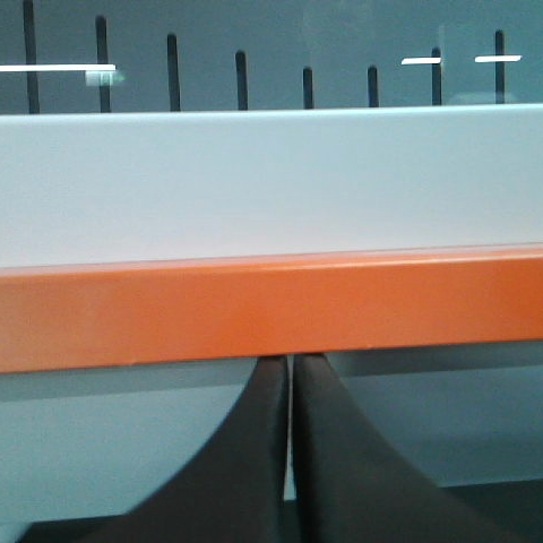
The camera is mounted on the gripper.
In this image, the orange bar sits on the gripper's left.
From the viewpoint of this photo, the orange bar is 14.2 cm away.
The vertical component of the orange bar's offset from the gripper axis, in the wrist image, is 0.3 cm up.
